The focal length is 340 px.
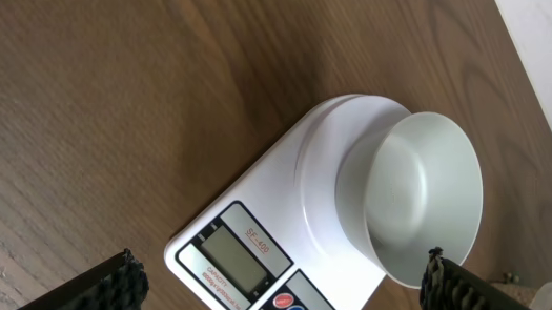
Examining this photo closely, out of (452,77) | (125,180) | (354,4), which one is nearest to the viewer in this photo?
(125,180)

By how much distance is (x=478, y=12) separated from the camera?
39.6cm

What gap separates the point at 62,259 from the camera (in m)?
0.206

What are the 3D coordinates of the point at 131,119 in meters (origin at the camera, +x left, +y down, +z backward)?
(0.093, -0.023, -0.224)

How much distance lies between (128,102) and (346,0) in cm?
20.8

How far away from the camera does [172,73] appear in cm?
23.6

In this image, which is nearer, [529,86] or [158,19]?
[158,19]

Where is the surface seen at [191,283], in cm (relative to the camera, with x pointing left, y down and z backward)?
(5.5, 8.5, -22.6)

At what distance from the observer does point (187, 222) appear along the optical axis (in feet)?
0.785

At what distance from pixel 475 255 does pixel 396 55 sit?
9.90 inches

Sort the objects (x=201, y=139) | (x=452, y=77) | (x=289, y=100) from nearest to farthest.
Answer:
(x=201, y=139), (x=289, y=100), (x=452, y=77)

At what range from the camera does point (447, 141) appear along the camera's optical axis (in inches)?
9.96

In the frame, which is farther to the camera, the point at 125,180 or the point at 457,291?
the point at 125,180

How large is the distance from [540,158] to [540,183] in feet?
0.115

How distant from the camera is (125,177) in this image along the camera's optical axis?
22.2cm

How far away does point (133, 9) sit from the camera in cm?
22.5

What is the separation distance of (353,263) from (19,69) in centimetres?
26.2

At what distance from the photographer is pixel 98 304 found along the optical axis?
0.075 m

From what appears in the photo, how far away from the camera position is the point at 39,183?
201 millimetres

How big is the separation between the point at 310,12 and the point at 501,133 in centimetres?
29.7

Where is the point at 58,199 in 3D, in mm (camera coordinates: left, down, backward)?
(129, 26, -205)

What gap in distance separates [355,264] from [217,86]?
7.00 inches

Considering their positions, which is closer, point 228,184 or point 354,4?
point 228,184
